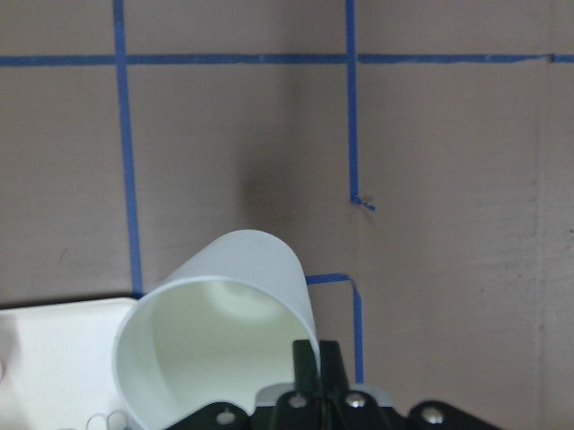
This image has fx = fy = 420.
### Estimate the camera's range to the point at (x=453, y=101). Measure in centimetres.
I'd say 48 centimetres.

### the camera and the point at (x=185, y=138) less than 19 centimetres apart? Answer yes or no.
No

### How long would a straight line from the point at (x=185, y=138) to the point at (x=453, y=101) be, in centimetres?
Close to 31 centimetres.

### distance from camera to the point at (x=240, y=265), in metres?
Roughly 0.16 metres from the viewpoint.

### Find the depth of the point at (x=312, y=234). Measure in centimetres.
47 centimetres or so.

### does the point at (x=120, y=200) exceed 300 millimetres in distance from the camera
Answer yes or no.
Yes

